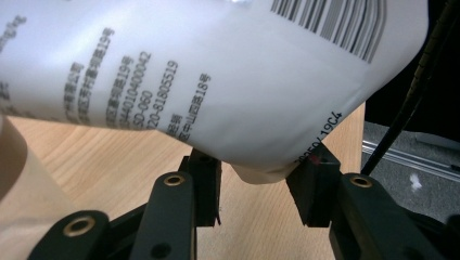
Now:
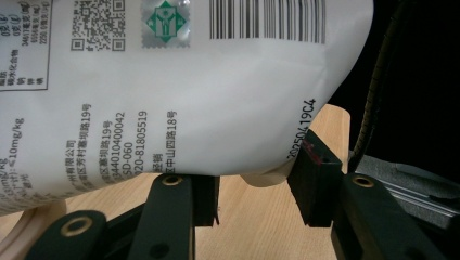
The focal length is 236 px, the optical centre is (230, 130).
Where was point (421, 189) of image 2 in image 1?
[442, 159]
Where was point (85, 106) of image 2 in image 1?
moved
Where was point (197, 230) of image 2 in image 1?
hidden
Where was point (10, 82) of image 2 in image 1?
out of view
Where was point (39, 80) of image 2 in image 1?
out of view
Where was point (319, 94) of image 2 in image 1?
moved
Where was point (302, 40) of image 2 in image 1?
moved
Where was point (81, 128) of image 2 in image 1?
moved
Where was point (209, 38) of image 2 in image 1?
moved
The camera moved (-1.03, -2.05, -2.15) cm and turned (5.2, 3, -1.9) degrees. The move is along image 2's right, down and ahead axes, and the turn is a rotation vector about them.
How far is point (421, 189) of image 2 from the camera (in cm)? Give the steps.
Same point in image 1: (442, 159)
Lens distortion: small
Corrected for the turn = (442, 159) rotated by (-5.2, -3, 1.9) degrees = (422, 186)
Disparity in y = 186 - 189 = -3 px, too small to triangulate
Depth ~ 104.5 cm
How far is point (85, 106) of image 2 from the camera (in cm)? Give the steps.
Same point in image 1: it moved, so can't triangulate
Depth ~ 6.0 cm
